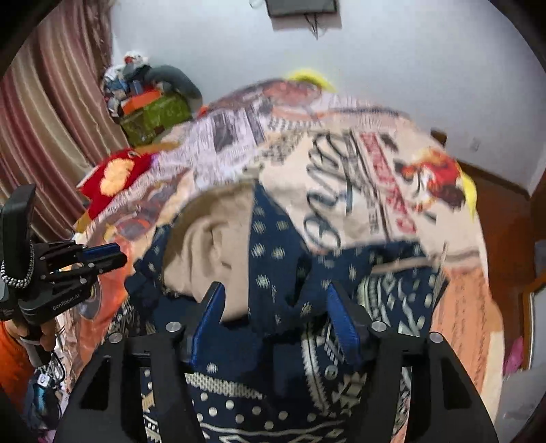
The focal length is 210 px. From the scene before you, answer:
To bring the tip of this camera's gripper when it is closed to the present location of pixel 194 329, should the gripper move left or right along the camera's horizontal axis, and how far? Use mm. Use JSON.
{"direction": "left", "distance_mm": 33}

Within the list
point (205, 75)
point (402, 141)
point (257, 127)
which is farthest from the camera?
point (205, 75)

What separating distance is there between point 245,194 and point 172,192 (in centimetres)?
21.3

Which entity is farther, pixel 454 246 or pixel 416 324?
pixel 454 246

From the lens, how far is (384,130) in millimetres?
399

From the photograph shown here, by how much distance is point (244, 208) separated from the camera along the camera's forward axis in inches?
11.81

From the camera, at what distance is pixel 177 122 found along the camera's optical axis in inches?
55.22

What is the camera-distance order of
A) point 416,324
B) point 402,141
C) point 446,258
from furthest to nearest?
point 402,141, point 446,258, point 416,324

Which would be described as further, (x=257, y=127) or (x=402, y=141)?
(x=257, y=127)

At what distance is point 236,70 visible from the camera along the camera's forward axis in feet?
3.775

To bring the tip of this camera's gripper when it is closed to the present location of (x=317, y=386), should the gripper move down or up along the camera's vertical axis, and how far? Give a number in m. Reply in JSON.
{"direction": "down", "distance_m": 0.105}

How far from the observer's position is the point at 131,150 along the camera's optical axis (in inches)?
22.90

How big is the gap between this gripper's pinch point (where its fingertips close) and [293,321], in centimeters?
5.1

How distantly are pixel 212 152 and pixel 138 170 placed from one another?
0.931 ft

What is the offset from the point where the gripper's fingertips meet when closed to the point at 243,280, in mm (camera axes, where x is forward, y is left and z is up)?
(76, 33, -14)

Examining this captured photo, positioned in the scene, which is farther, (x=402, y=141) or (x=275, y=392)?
(x=402, y=141)

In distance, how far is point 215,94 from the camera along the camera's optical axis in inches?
53.24

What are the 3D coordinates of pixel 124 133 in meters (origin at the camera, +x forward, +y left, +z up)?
(1.294, 1.272, 0.821)

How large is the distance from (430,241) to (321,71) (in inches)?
50.60

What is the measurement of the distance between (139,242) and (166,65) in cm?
151.7

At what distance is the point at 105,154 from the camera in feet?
4.075

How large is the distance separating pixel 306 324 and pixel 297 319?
39mm

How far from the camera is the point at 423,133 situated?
1.296ft

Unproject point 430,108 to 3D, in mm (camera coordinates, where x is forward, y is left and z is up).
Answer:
(907, -1012, 794)

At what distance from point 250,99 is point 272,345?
0.671 meters

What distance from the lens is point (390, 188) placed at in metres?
0.300

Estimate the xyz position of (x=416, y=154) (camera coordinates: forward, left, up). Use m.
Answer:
(0.340, -0.289, 0.156)
